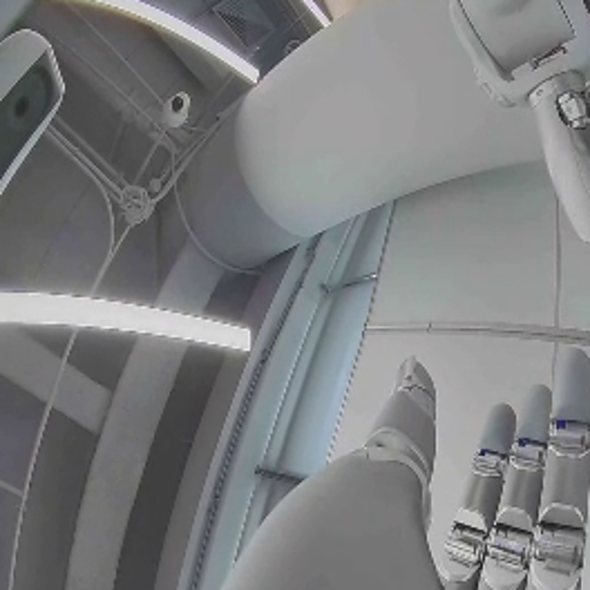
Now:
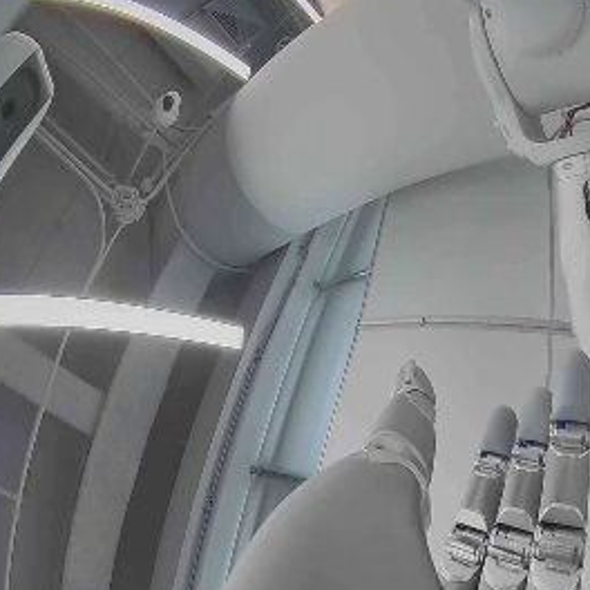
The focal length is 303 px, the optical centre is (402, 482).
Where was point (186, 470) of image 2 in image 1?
[192, 470]
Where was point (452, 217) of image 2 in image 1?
[459, 223]
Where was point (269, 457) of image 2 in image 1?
[274, 457]
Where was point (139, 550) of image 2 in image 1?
[144, 549]
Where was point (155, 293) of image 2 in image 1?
[162, 293]
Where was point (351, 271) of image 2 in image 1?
[358, 275]
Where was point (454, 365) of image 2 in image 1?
[460, 371]
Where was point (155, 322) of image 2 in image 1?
[162, 322]
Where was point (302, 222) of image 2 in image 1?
[309, 225]
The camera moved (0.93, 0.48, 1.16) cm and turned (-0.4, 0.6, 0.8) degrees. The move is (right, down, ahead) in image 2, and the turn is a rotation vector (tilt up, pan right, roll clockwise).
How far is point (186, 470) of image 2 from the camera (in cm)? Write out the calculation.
Match in image 1: (192, 470)
Lens distortion: too large to triangulate
Estimated depth ≈ 159.3 cm
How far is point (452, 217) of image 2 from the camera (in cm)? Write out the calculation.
Match in image 1: (459, 223)
Lens distortion: too large to triangulate
Estimated depth ≈ 127.6 cm
